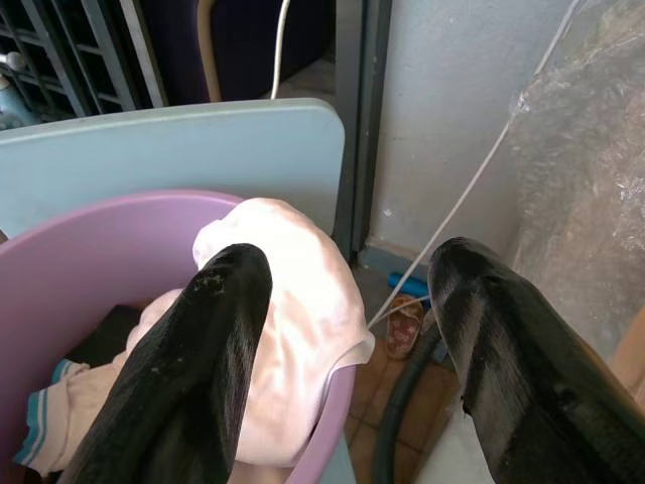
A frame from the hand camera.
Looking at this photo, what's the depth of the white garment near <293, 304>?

About 13.0 in.

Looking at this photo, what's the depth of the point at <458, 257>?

About 3.6 in.

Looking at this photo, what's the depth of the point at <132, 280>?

About 17.0 in.

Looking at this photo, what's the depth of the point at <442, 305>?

About 3.8 in.

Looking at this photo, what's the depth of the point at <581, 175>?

About 7.4 in.

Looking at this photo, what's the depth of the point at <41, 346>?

About 15.0 in.

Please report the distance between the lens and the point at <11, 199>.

I'd estimate 15.7 in.

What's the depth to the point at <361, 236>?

40.5 in, roughly.

